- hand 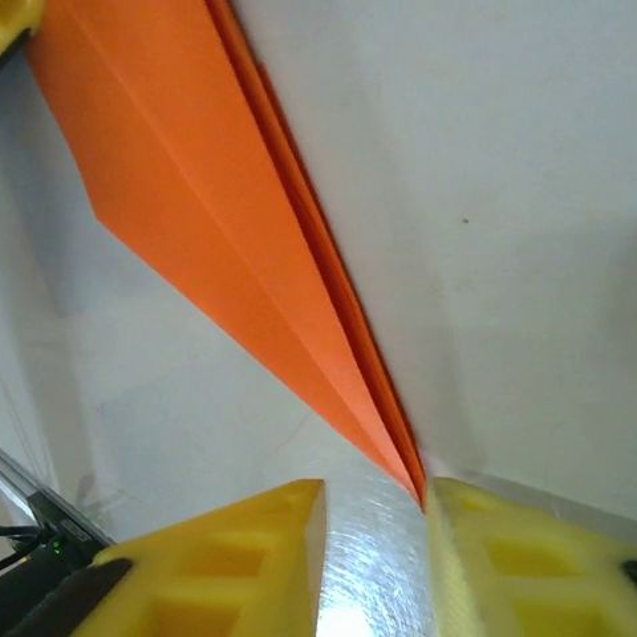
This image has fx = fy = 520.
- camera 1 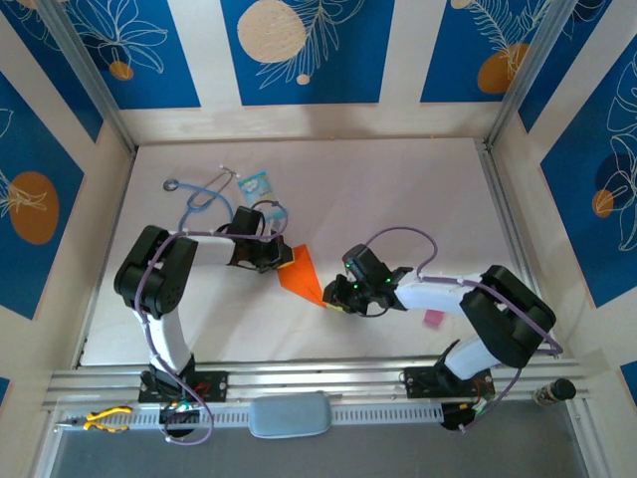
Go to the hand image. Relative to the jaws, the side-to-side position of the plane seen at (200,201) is 4 centimeters left.
